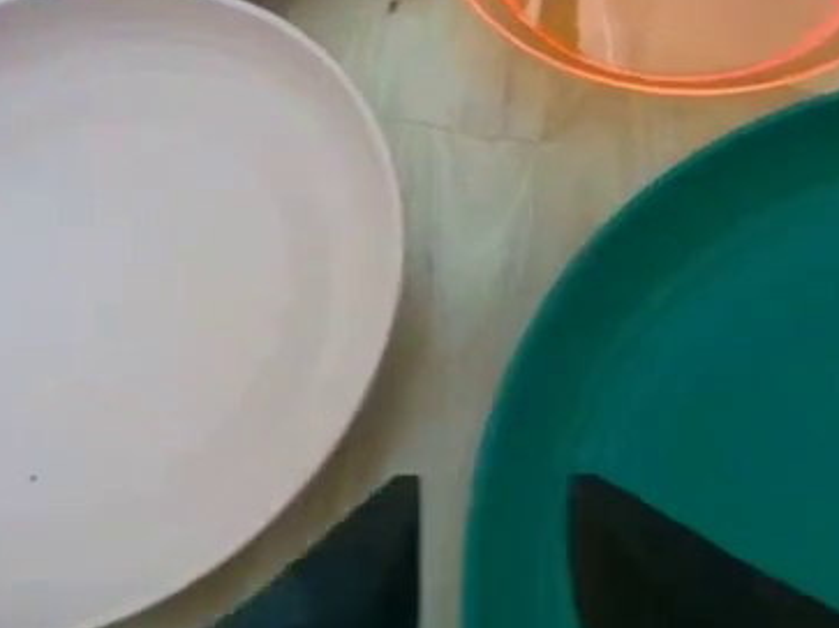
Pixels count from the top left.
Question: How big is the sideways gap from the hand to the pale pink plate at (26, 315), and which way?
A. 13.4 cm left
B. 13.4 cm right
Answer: A. 13.4 cm left

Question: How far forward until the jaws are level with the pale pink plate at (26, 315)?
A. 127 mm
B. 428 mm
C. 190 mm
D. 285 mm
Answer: A. 127 mm

